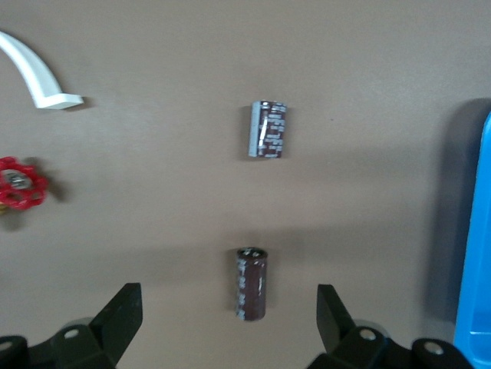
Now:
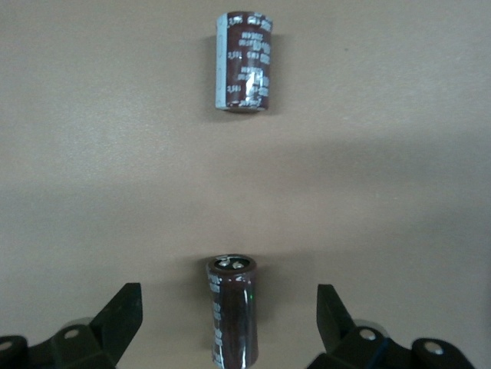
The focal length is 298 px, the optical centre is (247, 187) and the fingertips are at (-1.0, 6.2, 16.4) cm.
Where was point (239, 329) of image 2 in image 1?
[255, 295]
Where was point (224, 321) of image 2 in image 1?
[246, 289]
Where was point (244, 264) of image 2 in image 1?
[260, 253]
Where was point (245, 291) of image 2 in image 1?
[260, 271]
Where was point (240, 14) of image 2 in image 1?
[267, 102]
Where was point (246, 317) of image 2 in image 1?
[260, 287]
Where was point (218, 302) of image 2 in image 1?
[242, 276]
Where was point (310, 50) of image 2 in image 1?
[309, 119]
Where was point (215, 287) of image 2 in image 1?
[242, 267]
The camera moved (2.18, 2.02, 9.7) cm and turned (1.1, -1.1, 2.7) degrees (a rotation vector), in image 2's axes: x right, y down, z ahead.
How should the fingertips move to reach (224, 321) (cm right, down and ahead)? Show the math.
Match in image 1: (246, 289)
Lens distortion: small
Corrected for the turn = (246, 289) rotated by (-1.1, 1.1, -2.7) degrees = (257, 295)
Parallax in x = 257 - 224 = 33 px
Pixels from centre = 257 - 247 = 10 px
Depth = (focal length * move right - pixels from centre * move ahead) / parallax = (298 * 2.18 - 10 * 9.7) / 33 = (649.64 - 97) / 33 = 552.64 / 33 = 16.7 cm
Right of the camera = (x - centre x) * depth / focal length = (224 - 247) * 16.7 / 298 = -1.3 cm
Down from the camera = (y - centre y) * depth / focal length = (321 - 187) * 16.7 / 298 = 7.5 cm
Offset = (right, down, depth) - fingertips = (-1.3, 7.5, 16.7) - (-1.0, 6.2, 16.4) = (-0.3, 1.3, 0.3) cm
Would the fingertips close on that exact spot? maybe
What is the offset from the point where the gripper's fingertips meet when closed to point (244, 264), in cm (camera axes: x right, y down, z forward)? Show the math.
Match in image 1: (260, 253)
Lens distortion: small
Corrected for the turn = (260, 253) rotated by (-1.1, 1.1, -2.7) degrees = (269, 258)
Parallax in x = 269 - 244 = 25 px
Pixels from centre = 269 - 247 = 22 px
Depth = (focal length * move right - pixels from centre * move ahead) / parallax = (298 * 2.18 - 22 * 9.7) / 25 = (649.64 - 213.4) / 25 = 436.24 / 25 = 17.4 cm
Right of the camera = (x - centre x) * depth / focal length = (244 - 247) * 17.4 / 298 = -0.2 cm
Down from the camera = (y - centre y) * depth / focal length = (264 - 187) * 17.4 / 298 = 4.5 cm
Offset = (right, down, depth) - fingertips = (-0.2, 4.5, 17.4) - (-1.0, 6.2, 16.4) = (0.8, -1.7, 1.0) cm
Would the fingertips close on that exact spot? maybe
